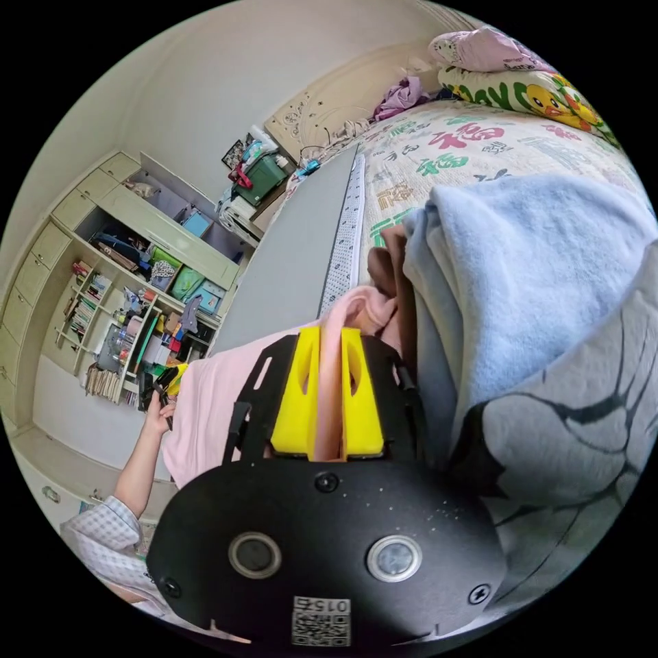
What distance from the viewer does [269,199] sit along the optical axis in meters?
1.715

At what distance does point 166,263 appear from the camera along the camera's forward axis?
1.945m

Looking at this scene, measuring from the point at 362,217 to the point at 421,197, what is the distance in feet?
0.443

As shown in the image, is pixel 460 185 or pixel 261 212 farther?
pixel 261 212

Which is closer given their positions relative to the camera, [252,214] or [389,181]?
[389,181]

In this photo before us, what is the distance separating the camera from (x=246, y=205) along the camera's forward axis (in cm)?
191.1

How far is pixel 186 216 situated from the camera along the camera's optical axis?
7.469 ft

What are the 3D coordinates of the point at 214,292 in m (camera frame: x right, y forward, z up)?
(-1.688, 2.584, 0.649)

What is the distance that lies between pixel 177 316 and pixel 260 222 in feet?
5.254

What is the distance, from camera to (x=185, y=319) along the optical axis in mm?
1683

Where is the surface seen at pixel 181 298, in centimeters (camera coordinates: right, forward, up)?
(-200.1, 218.1, 50.7)

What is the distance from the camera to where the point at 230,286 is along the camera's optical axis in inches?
106.57

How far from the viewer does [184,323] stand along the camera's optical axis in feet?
5.544

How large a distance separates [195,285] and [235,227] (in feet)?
3.278

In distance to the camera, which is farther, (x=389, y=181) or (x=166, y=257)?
(x=166, y=257)

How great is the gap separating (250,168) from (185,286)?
68.16 inches

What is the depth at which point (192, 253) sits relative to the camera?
7.267ft

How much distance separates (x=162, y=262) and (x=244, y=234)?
1.217 meters

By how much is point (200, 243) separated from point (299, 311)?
9.891 feet

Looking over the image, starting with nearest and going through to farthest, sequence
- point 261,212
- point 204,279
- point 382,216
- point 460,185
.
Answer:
point 460,185, point 382,216, point 261,212, point 204,279

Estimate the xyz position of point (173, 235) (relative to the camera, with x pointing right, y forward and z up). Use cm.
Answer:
(-214.4, 197.3, 139.7)

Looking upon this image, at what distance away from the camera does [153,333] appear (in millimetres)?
2076

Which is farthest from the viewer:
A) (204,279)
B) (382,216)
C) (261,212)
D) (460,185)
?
(204,279)
